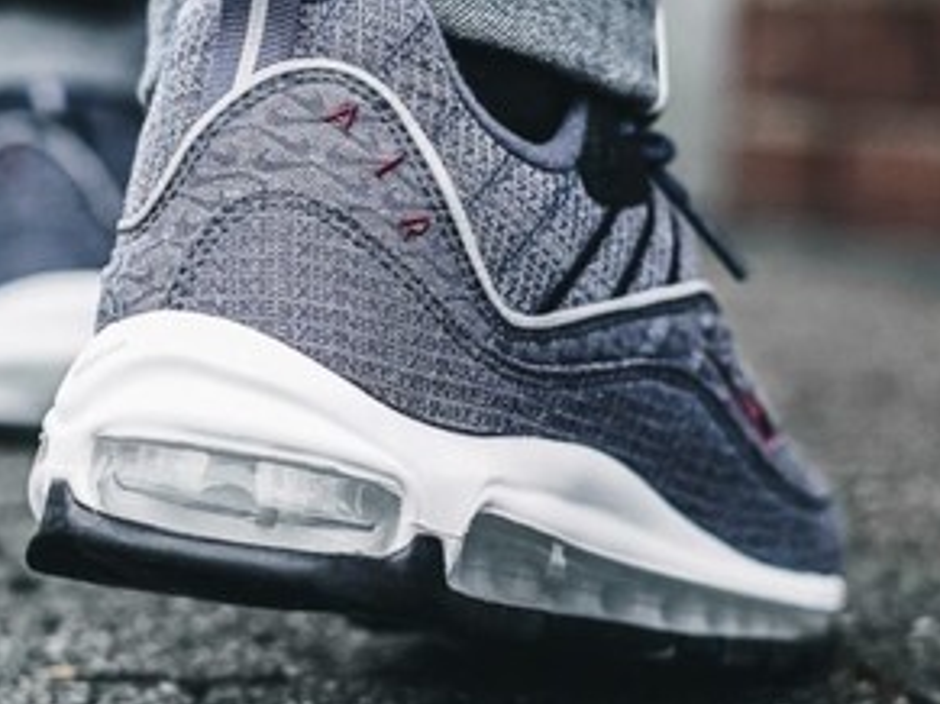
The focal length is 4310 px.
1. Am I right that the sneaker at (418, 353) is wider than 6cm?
yes
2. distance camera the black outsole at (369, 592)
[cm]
78.3cm
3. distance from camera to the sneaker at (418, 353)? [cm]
81.5cm
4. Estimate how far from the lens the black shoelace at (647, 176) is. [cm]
88.8cm
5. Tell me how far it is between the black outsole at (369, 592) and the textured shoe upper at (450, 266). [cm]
7.3cm
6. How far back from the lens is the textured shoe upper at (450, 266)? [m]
0.823m
